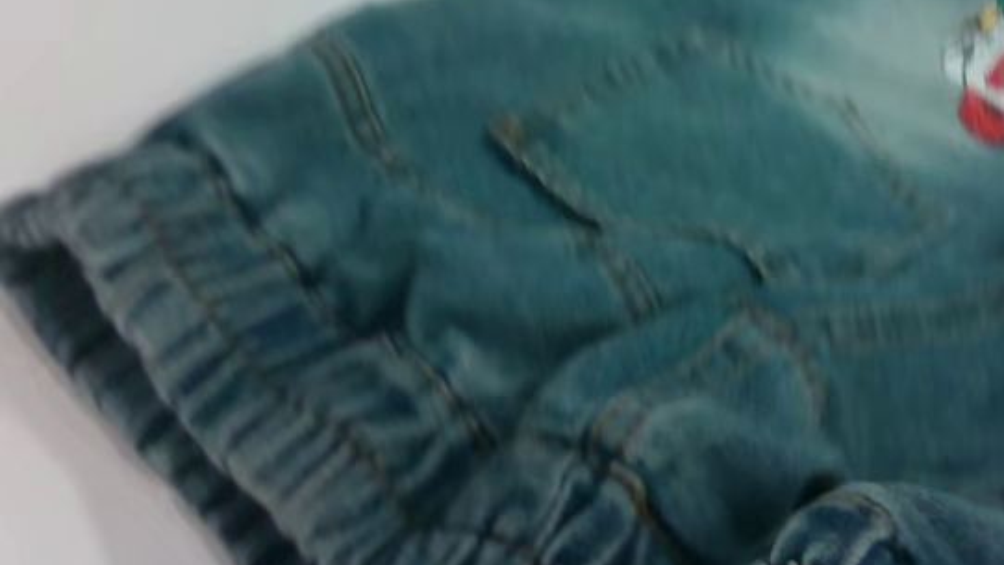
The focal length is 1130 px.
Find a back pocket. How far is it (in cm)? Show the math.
Pixel: (697, 139)
Edge pixels: (555, 99), (941, 220)
Apparent size = sqrt((941 - 555)^2 + (220 - 99)^2) = 405 px
Physical size: about 13.1 cm
Depth = focal length * physical size / apparent size = 1130 * 13.1 / 405 = 36.6 cm
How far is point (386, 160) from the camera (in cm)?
29.8
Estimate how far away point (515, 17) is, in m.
0.363
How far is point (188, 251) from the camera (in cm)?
24.5
